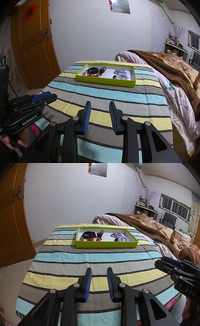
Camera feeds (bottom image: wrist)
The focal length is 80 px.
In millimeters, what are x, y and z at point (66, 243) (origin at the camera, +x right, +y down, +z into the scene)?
(-149, -6, 330)

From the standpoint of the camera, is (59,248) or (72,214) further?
(72,214)

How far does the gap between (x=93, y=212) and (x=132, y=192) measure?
141.7 cm

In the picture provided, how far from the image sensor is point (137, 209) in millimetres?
2204

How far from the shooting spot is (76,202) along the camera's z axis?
117.7cm

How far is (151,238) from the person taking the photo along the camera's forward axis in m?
0.610

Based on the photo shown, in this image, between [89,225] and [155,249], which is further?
[89,225]

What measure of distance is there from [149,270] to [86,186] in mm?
1457

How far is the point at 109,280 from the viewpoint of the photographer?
0.304 feet

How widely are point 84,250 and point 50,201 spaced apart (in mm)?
1138

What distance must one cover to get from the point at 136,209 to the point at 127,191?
2.494ft

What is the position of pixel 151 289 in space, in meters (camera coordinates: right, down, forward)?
(0.159, 0.133, 0.177)

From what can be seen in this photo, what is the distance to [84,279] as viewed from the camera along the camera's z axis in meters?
0.086

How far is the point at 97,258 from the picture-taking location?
276mm

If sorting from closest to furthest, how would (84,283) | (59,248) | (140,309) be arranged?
(140,309), (84,283), (59,248)

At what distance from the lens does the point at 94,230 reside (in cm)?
43.9

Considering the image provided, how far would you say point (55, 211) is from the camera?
3.380ft

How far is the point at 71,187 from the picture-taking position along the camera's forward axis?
97.7 centimetres

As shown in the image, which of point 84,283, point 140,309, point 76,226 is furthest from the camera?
point 76,226

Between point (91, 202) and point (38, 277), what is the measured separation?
1462 mm

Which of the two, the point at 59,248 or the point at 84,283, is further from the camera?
the point at 59,248

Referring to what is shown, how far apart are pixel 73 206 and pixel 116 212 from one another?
3.547 ft

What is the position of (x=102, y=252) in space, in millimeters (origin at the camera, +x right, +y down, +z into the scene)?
(9, 31, 306)
